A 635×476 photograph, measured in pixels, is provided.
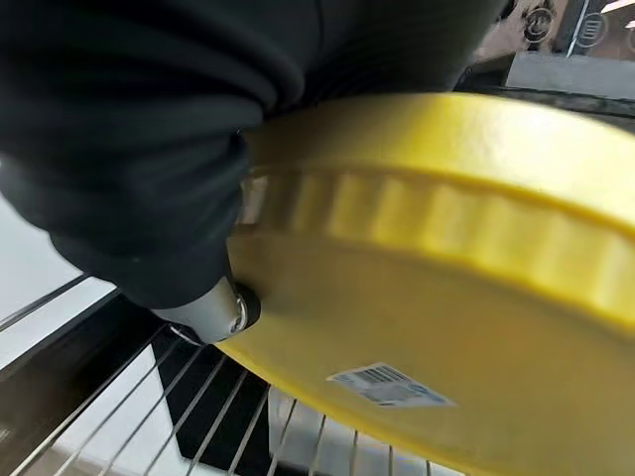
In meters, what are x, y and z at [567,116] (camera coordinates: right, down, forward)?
(0.052, -0.027, 0.062)

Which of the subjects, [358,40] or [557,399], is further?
[557,399]

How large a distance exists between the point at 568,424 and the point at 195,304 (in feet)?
0.469

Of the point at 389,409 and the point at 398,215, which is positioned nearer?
the point at 398,215

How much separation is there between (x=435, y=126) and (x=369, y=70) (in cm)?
1.9

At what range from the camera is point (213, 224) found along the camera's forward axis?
71mm

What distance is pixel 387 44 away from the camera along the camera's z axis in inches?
2.40

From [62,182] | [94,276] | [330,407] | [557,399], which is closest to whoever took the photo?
[62,182]

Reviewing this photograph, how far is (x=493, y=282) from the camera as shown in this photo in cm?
6.1

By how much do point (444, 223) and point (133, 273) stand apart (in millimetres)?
69

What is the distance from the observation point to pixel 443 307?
90 mm

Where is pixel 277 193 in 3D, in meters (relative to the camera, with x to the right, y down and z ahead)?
(-0.006, -0.015, 0.081)

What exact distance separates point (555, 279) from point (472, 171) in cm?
2.5

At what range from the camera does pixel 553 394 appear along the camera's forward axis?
0.104 m

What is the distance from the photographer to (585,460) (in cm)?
13.9

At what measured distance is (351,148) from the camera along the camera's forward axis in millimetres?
71

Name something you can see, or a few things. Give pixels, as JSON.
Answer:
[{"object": "plate", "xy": [427, 307]}]

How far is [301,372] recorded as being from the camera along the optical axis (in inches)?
7.59
